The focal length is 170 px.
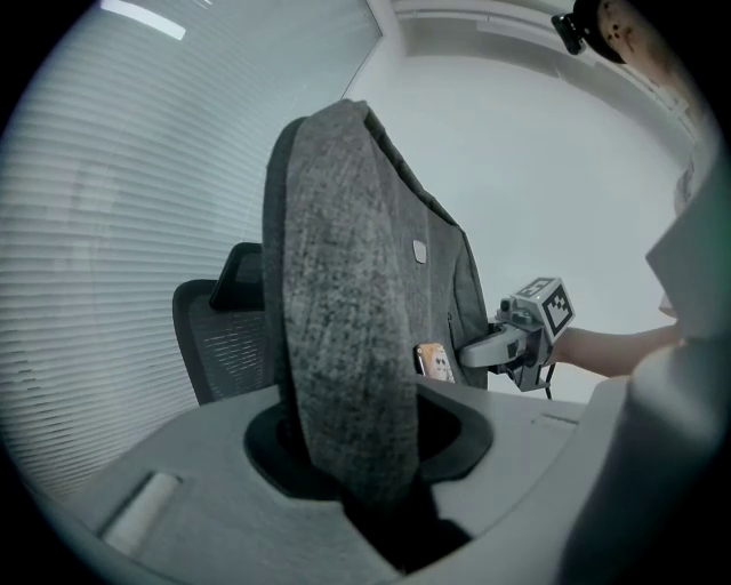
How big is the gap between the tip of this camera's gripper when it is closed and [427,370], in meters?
0.060

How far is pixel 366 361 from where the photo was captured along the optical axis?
0.070 metres

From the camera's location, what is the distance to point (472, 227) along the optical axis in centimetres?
61.2

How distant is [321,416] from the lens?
64mm

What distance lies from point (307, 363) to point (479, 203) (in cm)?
81.9

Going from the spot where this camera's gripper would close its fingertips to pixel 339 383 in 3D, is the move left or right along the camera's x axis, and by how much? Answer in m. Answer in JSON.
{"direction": "left", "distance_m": 0.019}

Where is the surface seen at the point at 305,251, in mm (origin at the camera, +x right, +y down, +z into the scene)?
(-27, -18, 74)

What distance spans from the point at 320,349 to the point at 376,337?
0.024 m

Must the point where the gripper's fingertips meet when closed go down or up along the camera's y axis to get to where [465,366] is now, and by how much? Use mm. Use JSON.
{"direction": "down", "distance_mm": 47}

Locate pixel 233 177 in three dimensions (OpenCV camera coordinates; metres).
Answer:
(-0.338, -0.291, 0.329)

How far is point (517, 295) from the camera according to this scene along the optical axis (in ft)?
0.714

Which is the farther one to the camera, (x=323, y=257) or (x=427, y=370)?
(x=427, y=370)

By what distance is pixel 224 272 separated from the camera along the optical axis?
0.305 meters

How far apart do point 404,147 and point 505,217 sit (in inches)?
22.05

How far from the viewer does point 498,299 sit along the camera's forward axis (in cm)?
59.0

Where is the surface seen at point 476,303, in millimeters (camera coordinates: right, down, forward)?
(190, 21, 266)

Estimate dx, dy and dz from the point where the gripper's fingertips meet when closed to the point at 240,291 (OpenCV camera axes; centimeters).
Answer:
(-30.9, -5.2, 25.2)

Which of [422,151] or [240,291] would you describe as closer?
[240,291]

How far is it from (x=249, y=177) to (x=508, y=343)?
65.6cm

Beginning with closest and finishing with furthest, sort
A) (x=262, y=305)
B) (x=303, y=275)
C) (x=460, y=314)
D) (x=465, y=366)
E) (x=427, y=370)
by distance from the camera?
1. (x=303, y=275)
2. (x=427, y=370)
3. (x=465, y=366)
4. (x=460, y=314)
5. (x=262, y=305)

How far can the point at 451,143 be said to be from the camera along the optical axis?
60.1 cm

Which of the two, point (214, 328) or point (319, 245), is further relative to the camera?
point (214, 328)

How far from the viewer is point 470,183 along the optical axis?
0.597 metres

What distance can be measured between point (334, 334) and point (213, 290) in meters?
0.398

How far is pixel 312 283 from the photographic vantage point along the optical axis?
0.073m

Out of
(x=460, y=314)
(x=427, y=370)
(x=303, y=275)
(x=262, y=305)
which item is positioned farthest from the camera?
(x=262, y=305)

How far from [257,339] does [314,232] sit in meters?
0.452
